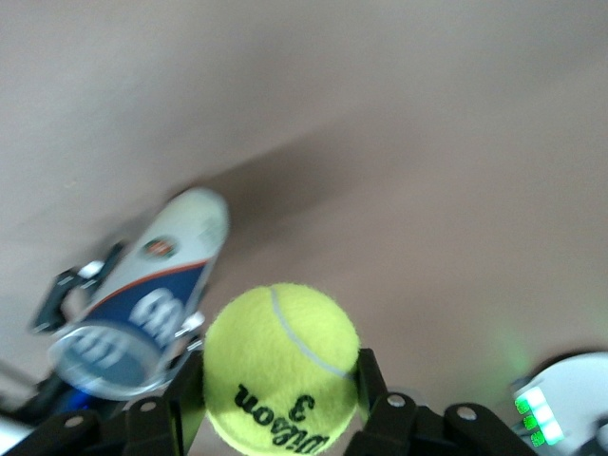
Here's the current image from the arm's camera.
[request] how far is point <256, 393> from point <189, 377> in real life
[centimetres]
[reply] 2.9 centimetres
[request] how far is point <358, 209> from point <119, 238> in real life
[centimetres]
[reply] 29.5 centimetres
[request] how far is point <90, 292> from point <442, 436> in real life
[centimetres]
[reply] 37.0 centimetres
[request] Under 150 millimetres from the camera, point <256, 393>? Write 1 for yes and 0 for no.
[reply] 1
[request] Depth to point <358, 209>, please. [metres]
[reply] 0.416 metres
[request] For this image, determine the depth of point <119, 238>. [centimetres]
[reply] 45.3 centimetres
